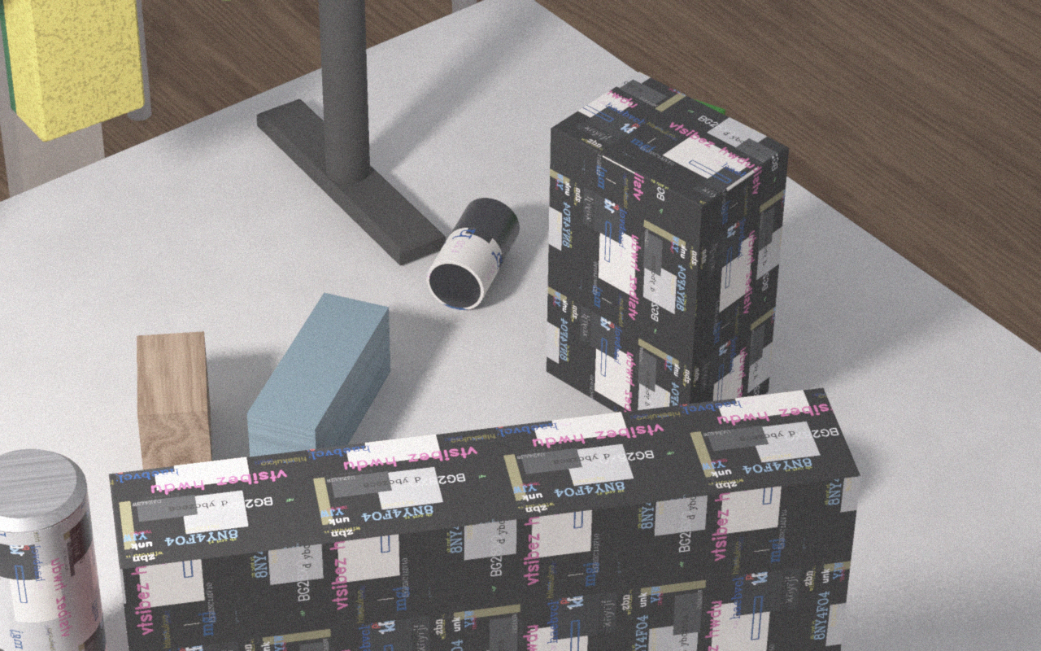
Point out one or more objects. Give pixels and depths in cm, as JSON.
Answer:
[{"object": "box", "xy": [662, 250], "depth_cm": 136.9}, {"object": "battery", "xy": [472, 254], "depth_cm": 151.2}]

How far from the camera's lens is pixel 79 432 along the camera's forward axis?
4.740 ft

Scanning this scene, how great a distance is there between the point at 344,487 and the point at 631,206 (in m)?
0.300

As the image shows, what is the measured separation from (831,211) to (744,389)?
0.612ft

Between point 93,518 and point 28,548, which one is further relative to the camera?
point 93,518

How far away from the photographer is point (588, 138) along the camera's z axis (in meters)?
1.376

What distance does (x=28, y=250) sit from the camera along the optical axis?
5.128 feet

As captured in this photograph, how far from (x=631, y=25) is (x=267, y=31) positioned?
44.4 centimetres

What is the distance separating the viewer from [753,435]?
1.152 meters

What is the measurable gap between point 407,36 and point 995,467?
50.3 cm

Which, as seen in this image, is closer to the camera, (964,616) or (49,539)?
(49,539)

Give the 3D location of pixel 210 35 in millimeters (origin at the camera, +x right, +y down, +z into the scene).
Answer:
(-377, -352, 3396)

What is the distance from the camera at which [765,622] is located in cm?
117.9

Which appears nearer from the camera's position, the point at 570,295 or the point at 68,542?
the point at 68,542

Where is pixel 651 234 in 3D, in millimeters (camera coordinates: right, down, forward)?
(64, -44, 1369)

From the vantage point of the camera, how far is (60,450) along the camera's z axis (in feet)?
4.704

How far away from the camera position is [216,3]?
345.1cm

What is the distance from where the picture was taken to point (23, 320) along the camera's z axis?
1515 mm
